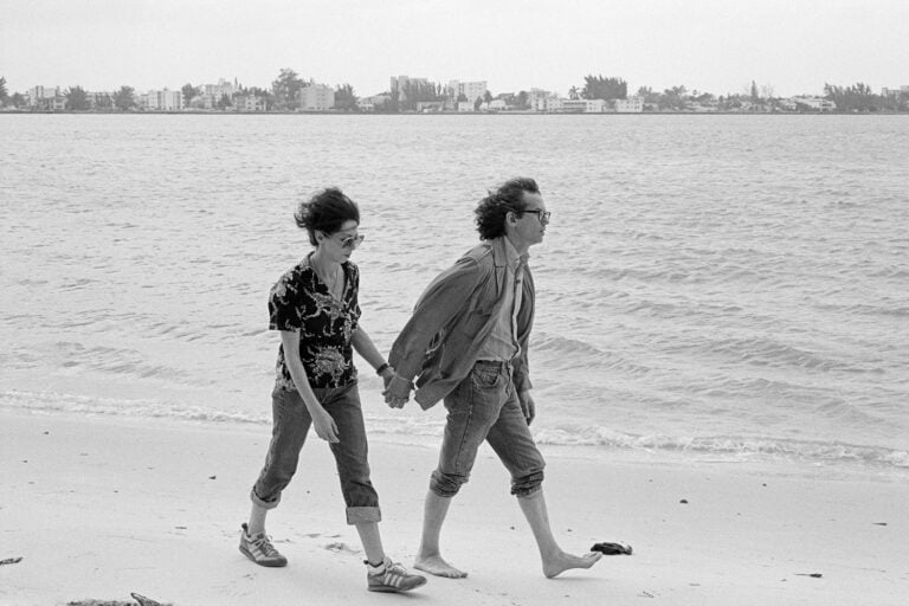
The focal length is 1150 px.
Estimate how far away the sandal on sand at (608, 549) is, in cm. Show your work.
Opposite edges: (590, 548), (632, 550)
Physical size ~ 18.8 cm
Apparent size = sqrt((632 - 590)**2 + (550 - 548)**2) = 42 px
Distance = focal length * physical size / apparent size = 1150 * 18.8 / 42 = 514.8 cm
